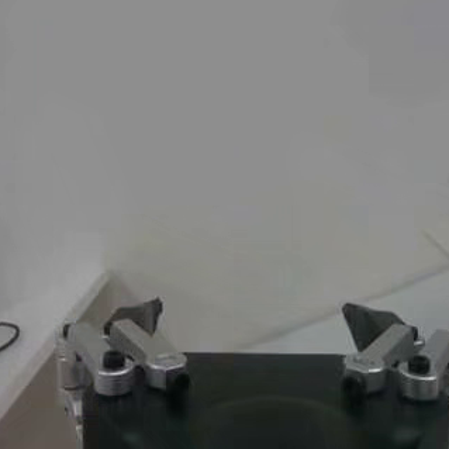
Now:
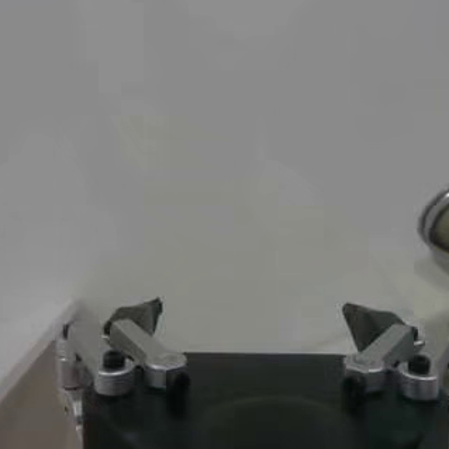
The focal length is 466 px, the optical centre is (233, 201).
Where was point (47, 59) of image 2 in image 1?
[68, 29]
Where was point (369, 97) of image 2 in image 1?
[396, 51]
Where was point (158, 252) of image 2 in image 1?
[186, 218]
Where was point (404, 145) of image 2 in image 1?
[434, 100]
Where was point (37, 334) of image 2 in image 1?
[73, 300]
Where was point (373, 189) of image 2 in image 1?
[402, 146]
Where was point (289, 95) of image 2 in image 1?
[313, 53]
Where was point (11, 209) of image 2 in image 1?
[41, 180]
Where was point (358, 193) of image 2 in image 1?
[386, 151]
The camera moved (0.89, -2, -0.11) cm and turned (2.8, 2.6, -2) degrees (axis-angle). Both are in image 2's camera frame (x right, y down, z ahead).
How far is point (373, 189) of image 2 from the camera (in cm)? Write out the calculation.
Match in image 1: (402, 146)
Lens distortion: small
Without the rotation = (402, 146) rotated by (-2.8, -2.6, 2) degrees = (379, 175)
Shift in y = 175 - 189 = -14 px
Pixels from centre = 175 - 201 = -26 px
Depth = (focal length * move down - pixels from centre * move ahead) / shift = (466 * (-2) - (-26) * (-0.11)) / (-14) = (-932 - 2.86) / (-14) = -934.86 / (-14) = 66.8 cm
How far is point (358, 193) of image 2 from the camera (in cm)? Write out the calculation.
Match in image 1: (386, 151)
Lens distortion: small
Without the rotation = (386, 151) rotated by (-2.8, -2.6, 2) degrees = (364, 179)
Shift in y = 179 - 193 = -14 px
Pixels from centre = 179 - 201 = -22 px
Depth = (focal length * move down - pixels from centre * move ahead) / shift = (466 * (-2) - (-22) * (-0.11)) / (-14) = (-932 - 2.42) / (-14) = -934.42 / (-14) = 66.7 cm
